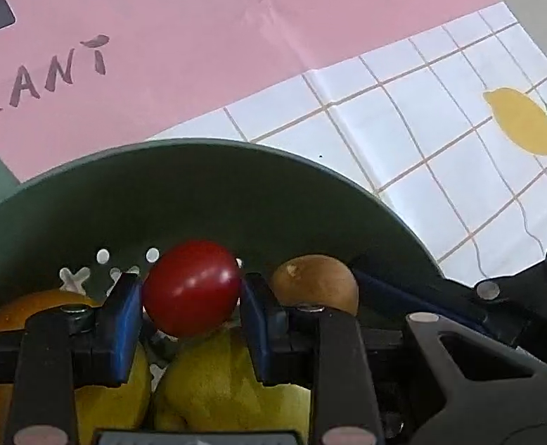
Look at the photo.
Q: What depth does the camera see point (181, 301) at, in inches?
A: 5.5 inches
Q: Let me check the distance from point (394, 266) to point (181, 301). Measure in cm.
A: 7.4 centimetres
